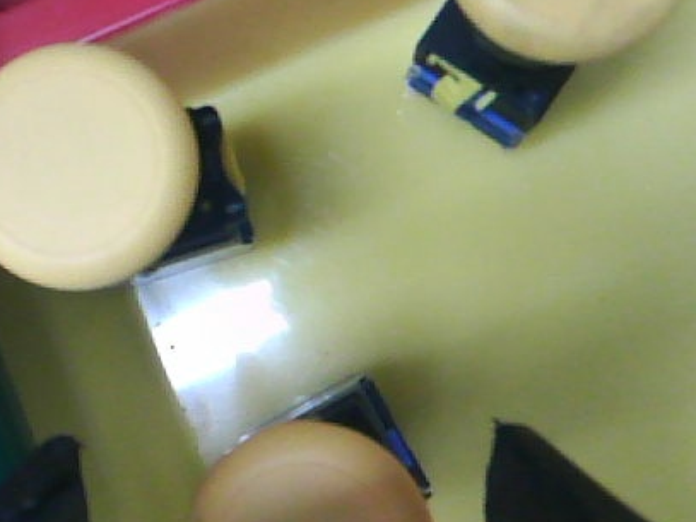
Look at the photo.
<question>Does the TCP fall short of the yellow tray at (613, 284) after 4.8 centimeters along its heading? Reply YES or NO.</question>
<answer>YES</answer>
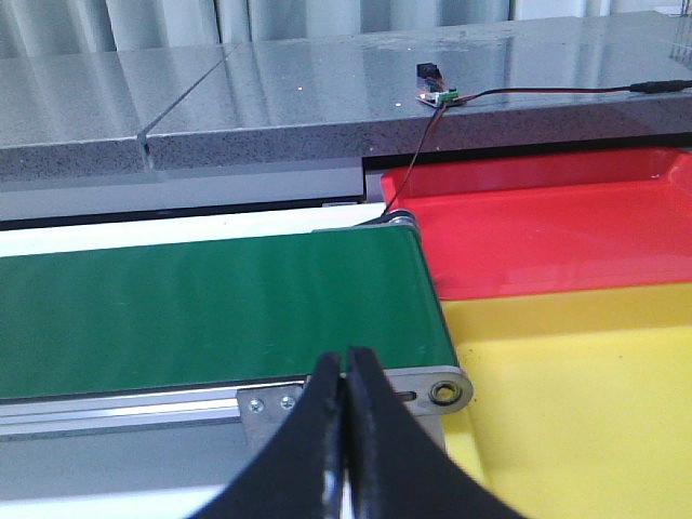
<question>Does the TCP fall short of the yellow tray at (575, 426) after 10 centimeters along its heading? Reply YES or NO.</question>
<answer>YES</answer>
